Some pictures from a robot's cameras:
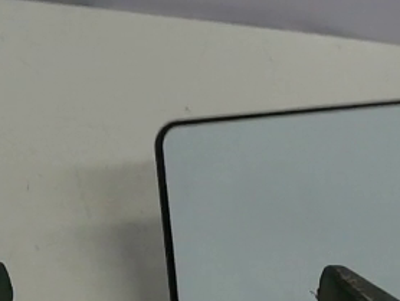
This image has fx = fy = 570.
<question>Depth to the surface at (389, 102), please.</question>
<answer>Maybe 557mm.</answer>
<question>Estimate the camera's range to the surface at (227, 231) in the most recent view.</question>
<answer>Approximately 492mm.</answer>
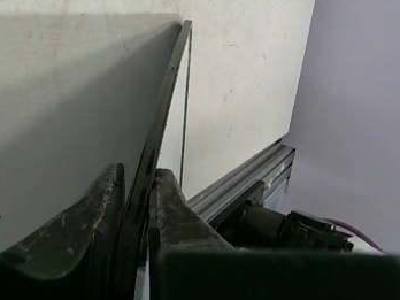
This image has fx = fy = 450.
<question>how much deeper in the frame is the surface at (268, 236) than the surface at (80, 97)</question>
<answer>Close to 348mm.</answer>
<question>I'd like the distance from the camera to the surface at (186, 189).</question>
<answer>Roughly 450mm from the viewpoint.</answer>
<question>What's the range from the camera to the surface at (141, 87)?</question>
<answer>It's 321mm away.</answer>
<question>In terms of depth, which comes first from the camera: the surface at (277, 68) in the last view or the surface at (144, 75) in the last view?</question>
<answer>The surface at (144, 75) in the last view sits closer.</answer>
